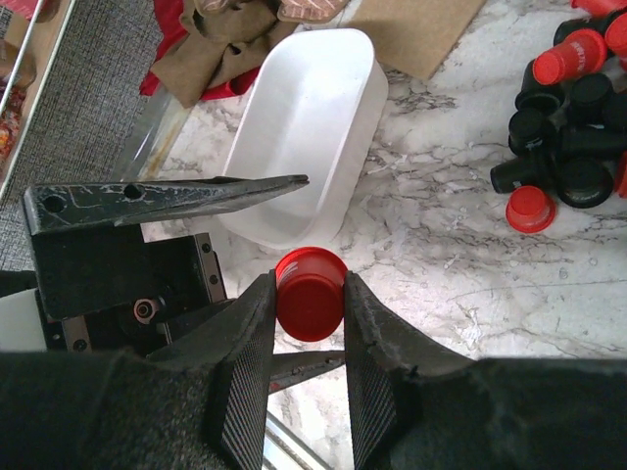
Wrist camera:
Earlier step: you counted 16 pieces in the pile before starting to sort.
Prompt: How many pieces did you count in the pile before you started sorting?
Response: 16 pieces

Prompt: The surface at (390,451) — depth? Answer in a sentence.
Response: The estimated depth of the surface at (390,451) from the camera is 66 millimeters.

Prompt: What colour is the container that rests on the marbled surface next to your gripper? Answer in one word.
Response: White

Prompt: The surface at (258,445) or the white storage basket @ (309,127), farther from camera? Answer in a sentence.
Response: Between the surface at (258,445) and the white storage basket @ (309,127), the greater distance from the camera belongs to the white storage basket @ (309,127).

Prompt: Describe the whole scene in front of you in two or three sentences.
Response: A small red item is between black gripper fingers above a white and grey marbled surface. An empty white container sits nearby, and a pile of black and red cup-like pieces lies at the upper right. Red and brown fabric-like material and other clutter are visible toward the upper left.

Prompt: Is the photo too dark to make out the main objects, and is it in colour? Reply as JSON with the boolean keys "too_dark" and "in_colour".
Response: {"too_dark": false, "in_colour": true}

